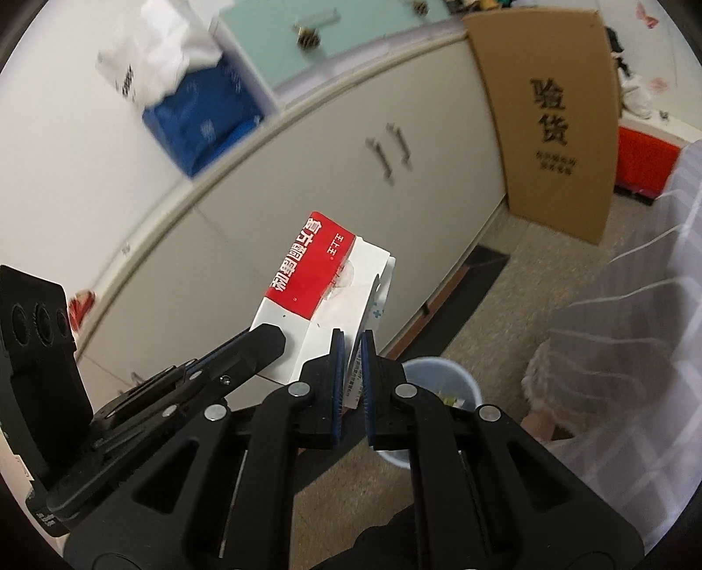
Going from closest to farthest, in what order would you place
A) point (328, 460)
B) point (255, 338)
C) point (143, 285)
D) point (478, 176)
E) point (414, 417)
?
point (414, 417), point (255, 338), point (143, 285), point (328, 460), point (478, 176)

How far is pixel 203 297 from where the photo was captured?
44.1cm

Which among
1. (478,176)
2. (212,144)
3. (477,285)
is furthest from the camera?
(477,285)

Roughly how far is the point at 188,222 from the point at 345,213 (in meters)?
0.317

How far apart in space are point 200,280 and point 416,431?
18.34 inches

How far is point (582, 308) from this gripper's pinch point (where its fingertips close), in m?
0.284

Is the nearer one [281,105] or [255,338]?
[255,338]

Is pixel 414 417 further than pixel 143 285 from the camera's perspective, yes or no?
No

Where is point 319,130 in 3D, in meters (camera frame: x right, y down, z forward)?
(-0.062, -0.263, 0.457)

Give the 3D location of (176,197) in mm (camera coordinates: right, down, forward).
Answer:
(-353, -147, 444)

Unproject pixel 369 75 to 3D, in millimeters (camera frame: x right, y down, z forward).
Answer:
(36, -413, 465)

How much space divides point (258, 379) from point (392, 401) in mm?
605

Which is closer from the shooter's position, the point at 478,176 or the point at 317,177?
the point at 317,177

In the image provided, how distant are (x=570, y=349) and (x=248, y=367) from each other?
361 mm

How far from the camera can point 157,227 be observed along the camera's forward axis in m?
0.351

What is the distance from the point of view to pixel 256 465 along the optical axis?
47mm

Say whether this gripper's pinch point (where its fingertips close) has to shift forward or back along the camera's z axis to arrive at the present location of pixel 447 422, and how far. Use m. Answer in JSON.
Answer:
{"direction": "back", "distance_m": 0.067}

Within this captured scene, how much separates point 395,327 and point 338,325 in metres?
0.730

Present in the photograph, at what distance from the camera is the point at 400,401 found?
7.3 centimetres

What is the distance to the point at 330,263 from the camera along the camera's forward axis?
0.155 metres

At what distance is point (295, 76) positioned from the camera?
0.475 meters

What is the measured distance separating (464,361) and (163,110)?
3.375 feet

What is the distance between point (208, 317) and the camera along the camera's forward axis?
46.0cm

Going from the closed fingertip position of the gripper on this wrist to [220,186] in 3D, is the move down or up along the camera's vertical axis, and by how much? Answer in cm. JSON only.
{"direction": "up", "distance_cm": 17.6}

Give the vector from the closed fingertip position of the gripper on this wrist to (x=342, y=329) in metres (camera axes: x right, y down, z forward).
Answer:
(-0.006, -0.007, 0.006)

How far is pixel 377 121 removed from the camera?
1.703 feet

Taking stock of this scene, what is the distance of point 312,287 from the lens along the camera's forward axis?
148mm
